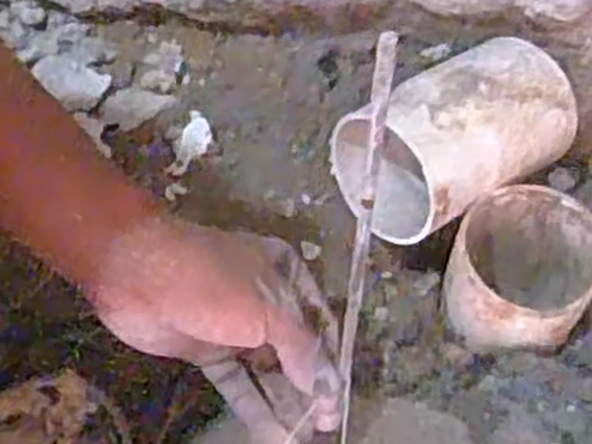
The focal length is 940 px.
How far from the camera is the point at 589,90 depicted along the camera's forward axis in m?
0.665

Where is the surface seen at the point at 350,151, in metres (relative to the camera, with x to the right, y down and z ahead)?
(0.035, -0.046, 0.609)

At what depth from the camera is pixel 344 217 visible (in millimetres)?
629

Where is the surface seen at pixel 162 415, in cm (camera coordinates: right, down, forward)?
(-7.6, 11.0, 53.9)

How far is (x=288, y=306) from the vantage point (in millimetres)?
426

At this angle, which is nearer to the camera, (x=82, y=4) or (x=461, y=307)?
(x=461, y=307)

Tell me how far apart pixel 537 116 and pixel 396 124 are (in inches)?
3.80

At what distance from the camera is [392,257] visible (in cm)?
62.3

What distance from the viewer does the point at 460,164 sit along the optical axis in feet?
1.824

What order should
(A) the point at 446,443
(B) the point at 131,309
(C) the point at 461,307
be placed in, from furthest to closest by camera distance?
(C) the point at 461,307 > (A) the point at 446,443 > (B) the point at 131,309

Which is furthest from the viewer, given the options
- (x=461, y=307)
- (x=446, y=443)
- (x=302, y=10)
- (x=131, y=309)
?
(x=302, y=10)

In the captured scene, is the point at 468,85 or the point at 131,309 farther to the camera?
the point at 468,85

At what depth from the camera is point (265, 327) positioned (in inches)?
16.47

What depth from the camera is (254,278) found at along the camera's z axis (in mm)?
423

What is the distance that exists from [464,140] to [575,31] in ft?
0.501

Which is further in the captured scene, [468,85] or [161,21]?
[161,21]

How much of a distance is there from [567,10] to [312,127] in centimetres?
18.6

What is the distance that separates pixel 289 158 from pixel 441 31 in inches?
5.50

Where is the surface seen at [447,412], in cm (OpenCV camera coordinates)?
(8.5, 10.6, 53.2)

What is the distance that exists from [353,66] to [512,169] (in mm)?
147

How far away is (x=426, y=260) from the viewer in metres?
0.626

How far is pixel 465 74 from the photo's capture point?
594mm

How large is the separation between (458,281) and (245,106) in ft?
0.653
